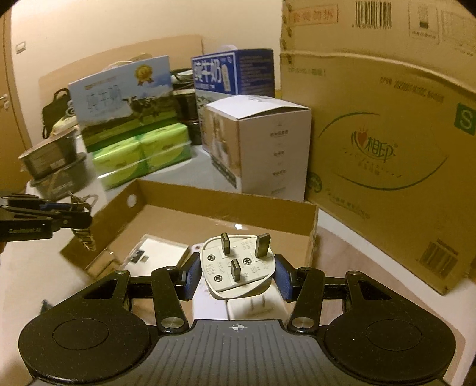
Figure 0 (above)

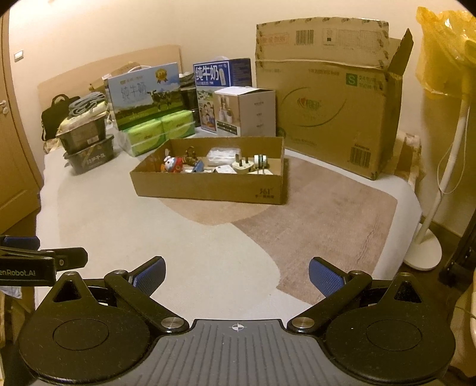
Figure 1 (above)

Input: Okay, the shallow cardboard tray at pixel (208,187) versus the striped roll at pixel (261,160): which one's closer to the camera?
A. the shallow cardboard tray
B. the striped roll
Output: A.
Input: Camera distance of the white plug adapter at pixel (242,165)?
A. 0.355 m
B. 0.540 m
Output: B.
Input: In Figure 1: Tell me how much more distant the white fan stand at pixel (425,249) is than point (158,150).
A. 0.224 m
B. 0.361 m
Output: A.
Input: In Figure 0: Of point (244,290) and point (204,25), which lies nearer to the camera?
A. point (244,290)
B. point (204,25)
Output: A.
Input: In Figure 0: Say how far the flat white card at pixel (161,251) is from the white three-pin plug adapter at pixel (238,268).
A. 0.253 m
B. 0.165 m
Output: A.
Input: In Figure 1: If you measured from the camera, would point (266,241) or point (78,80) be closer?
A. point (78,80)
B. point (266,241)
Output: B.
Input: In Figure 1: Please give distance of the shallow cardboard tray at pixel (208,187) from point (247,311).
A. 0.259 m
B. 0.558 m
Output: A.
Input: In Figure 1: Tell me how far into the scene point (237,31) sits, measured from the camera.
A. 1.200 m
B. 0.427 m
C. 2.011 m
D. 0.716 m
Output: A.
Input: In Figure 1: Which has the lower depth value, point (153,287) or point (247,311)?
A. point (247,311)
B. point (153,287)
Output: B.
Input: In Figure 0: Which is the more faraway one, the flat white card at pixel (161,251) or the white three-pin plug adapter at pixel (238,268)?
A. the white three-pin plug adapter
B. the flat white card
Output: B.
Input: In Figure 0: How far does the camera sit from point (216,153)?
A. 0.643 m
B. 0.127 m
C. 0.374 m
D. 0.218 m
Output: C.
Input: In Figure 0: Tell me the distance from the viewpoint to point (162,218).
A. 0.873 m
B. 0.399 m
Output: B.
